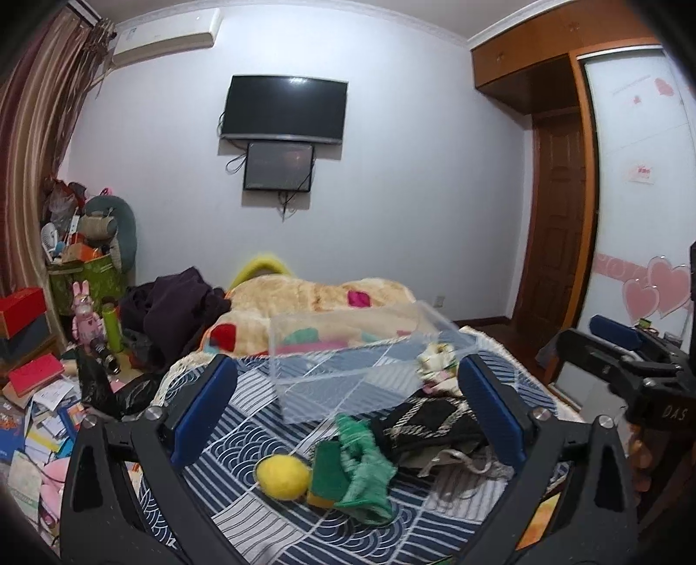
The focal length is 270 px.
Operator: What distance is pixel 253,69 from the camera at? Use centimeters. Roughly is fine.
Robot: It's about 123 cm away.
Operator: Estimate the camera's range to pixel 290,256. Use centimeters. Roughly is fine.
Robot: Maybe 164 cm.
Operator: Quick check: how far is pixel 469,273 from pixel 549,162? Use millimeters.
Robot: Estimated: 1267 mm.
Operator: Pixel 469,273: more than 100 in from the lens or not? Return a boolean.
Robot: false
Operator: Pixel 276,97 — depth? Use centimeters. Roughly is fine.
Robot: The camera is 128 cm from pixel 276,97.
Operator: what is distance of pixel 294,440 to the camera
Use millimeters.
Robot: That's 255 mm.
